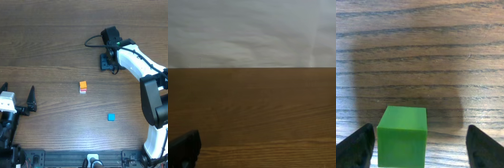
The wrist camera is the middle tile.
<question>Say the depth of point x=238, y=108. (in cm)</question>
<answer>40.9 centimetres, roughly.</answer>
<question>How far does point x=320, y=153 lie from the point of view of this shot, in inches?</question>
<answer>Approximately 10.8 inches.</answer>
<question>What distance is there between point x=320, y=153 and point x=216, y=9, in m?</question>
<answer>The distance is about 0.538 metres.</answer>
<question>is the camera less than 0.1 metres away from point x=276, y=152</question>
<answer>No.</answer>
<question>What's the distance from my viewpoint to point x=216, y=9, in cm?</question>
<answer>Around 54.5 centimetres.</answer>
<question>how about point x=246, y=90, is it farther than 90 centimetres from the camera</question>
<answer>No.</answer>
